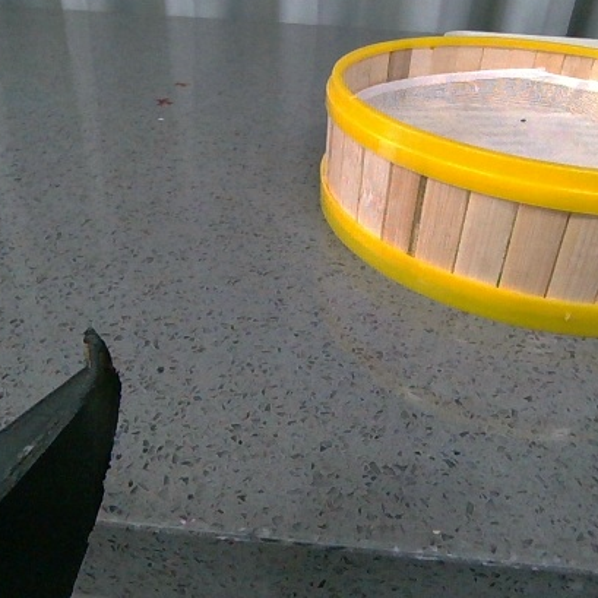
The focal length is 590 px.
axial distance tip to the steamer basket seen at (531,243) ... 10.6 cm
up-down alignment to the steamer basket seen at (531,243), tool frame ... down by 3.2 cm
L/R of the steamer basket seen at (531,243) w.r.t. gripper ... right
